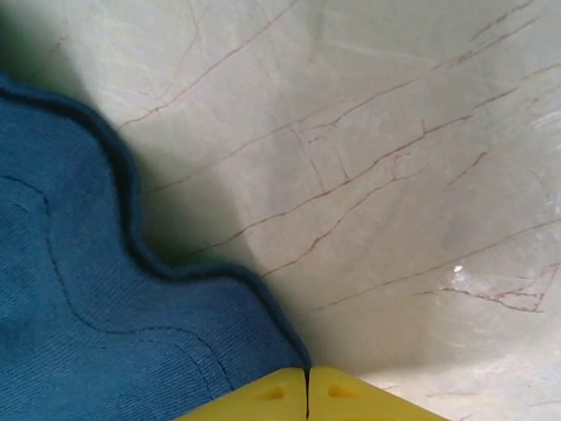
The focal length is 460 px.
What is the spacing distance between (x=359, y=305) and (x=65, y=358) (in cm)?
6.7

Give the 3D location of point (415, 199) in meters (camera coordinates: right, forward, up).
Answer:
(0.023, 0.076, 0.002)

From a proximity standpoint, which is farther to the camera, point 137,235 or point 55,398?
point 55,398

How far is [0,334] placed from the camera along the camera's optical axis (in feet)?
0.350

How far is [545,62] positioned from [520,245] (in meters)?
0.029

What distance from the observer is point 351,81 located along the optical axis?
2.77 inches

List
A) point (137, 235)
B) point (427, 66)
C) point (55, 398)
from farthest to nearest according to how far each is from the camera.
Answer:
point (55, 398)
point (137, 235)
point (427, 66)

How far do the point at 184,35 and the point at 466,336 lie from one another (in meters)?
0.073

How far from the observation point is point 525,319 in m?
0.081

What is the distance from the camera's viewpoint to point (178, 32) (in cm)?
7.3

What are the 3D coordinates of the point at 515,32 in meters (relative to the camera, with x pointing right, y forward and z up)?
(0.032, 0.062, 0.024)

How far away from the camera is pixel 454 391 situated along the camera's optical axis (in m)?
0.092

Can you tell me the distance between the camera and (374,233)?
81 millimetres

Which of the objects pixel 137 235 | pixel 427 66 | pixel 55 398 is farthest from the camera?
pixel 55 398

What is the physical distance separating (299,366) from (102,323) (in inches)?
1.64

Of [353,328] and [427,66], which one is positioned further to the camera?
[353,328]

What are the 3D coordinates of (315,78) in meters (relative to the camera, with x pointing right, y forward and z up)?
(0.005, 0.071, 0.020)

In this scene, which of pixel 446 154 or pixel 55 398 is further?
pixel 55 398

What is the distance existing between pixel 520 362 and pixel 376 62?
0.062m

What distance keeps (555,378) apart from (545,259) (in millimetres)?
27

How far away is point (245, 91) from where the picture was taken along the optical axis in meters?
0.075

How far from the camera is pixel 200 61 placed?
0.074 metres

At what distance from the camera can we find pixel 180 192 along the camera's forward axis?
0.086 metres
